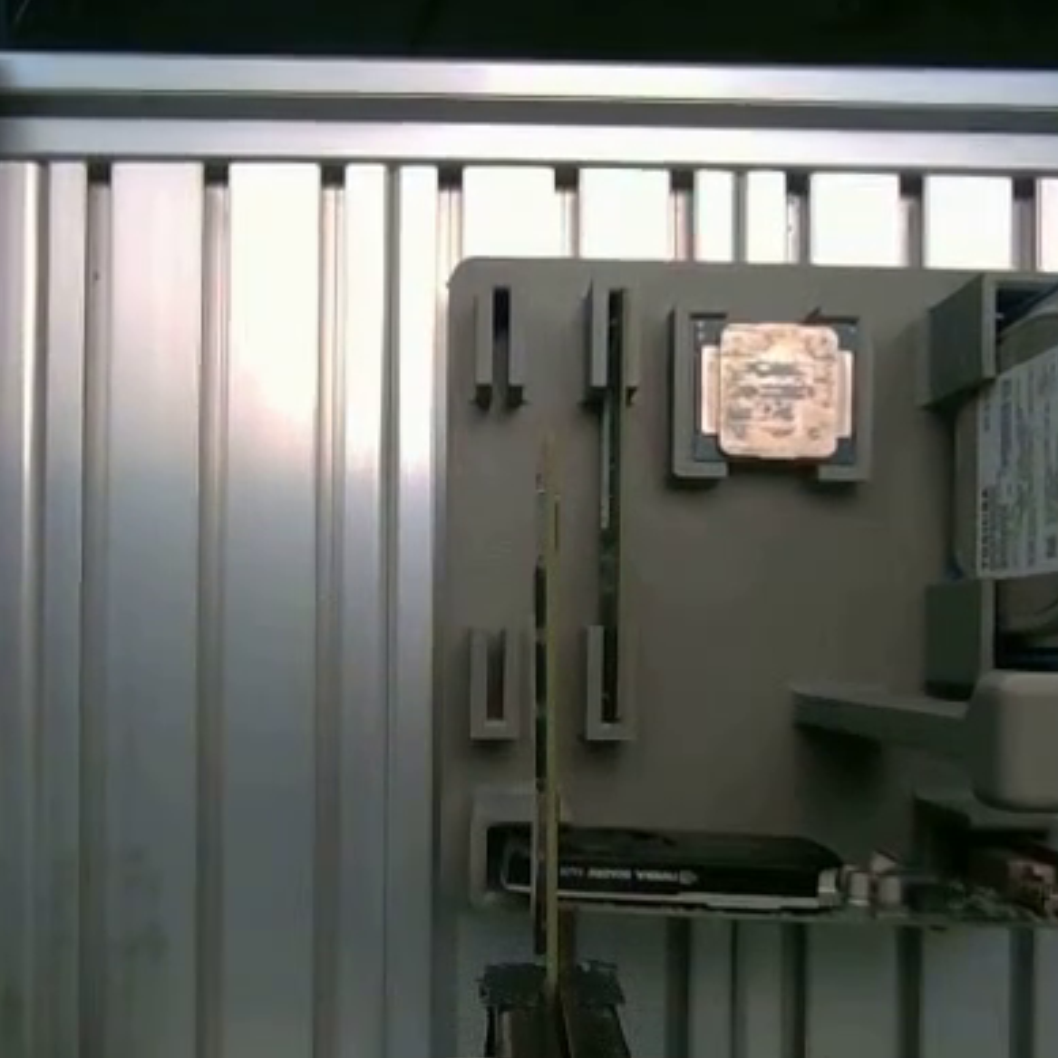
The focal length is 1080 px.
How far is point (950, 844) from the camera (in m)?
0.340
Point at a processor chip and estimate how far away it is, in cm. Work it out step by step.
Position in the image: (781, 368)
Edges: (784, 325), (784, 458)
Size in pixels = 458 - 325 = 133 px
True size ≈ 4.3 cm
Depth = focal length × true size / size in pixels = 1080 × 4.3 / 133 = 34.9 cm
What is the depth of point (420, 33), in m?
1.165
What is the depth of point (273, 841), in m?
0.360
